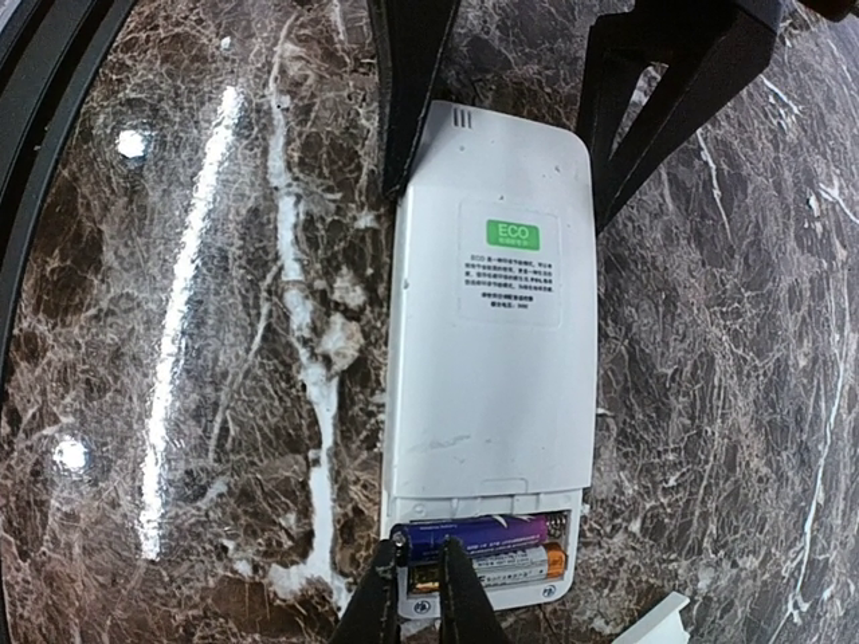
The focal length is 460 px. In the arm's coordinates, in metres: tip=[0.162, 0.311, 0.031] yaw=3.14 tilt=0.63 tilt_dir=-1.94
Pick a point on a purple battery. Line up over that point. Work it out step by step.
Purple battery: at (491, 531)
Spot straight below the gripper: (413, 550)
Gap right in the image ≈ 0.020 m
Gap up in the image ≈ 0.002 m
Image right, in the arm's axes = (cos(yaw), sin(yaw)) = (cos(3.14), sin(3.14)) = (-1.000, 0.002)
Image up, in the arm's axes = (-sin(yaw), cos(yaw)) = (-0.002, -1.000)
Move = gap right · image right + gap up · image up = 0.020 · (-1.000, 0.002) + 0.002 · (-0.002, -1.000) = (-0.020, -0.002) m
Goal = tip + move = (0.162, 0.311) + (-0.020, -0.002) = (0.142, 0.309) m
Length of the move = √((-0.020)² + (-0.002)²) = 0.02010 m
Lined up to begin with (within 0.02 m)? 0.02010 ≥ 0.02, so no
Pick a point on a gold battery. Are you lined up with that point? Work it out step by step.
Gold battery: at (502, 564)
Spot straight below the gripper: (413, 550)
Gap right in the image ≈ 0.024 m
Gap up in the image ≈ -0.008 m
Image right, in the arm's axes = (cos(yaw), sin(yaw)) = (cos(3.14), sin(3.14)) = (-1.000, 0.002)
Image up, in the arm's axes = (-sin(yaw), cos(yaw)) = (-0.002, -1.000)
Move = gap right · image right + gap up · image up = 0.024 · (-1.000, 0.002) + (-0.008) · (-0.002, -1.000) = (-0.024, 0.008) m
Goal = tip + move = (0.162, 0.311) + (-0.024, 0.008) = (0.138, 0.319) m
Length of the move = √((-0.024)² + 0.008²) = 0.025 m
Lined up (within 0.02 m)? 0.025 ≥ 0.02, so no
